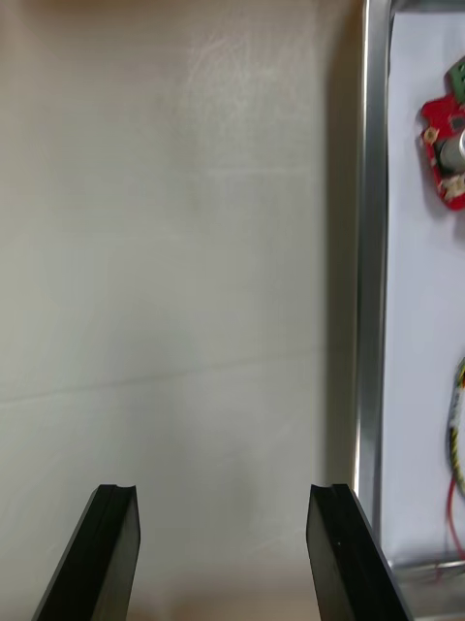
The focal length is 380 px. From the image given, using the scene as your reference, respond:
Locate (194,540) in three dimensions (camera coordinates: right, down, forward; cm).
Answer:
(-1.8, 13.9, 22.8)

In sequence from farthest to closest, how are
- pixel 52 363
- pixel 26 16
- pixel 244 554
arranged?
pixel 244 554 > pixel 52 363 > pixel 26 16

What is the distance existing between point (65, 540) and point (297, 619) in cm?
16.3

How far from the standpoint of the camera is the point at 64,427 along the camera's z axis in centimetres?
20.6

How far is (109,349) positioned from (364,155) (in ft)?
0.518

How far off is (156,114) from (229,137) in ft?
0.111

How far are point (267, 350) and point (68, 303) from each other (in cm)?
10.5

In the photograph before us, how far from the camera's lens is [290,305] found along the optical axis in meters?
0.198

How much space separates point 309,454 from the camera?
22.2 centimetres

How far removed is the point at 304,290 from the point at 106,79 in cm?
13.3

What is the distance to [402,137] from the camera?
181 millimetres

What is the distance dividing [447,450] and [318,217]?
0.162 metres

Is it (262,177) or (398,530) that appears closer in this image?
(262,177)

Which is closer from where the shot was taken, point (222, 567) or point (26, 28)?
point (26, 28)

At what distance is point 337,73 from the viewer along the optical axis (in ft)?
0.565

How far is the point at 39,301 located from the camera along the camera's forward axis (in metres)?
0.188

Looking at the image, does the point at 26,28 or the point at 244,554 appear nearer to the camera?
the point at 26,28

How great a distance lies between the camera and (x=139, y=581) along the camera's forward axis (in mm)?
234

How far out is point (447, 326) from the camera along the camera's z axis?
20.7 centimetres

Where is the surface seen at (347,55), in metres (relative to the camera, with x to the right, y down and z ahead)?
(0.056, -0.115, 0.171)

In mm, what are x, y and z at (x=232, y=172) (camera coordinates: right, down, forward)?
(4, -65, 180)

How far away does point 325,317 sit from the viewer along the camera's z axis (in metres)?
0.201

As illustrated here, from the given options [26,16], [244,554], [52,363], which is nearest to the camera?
[26,16]
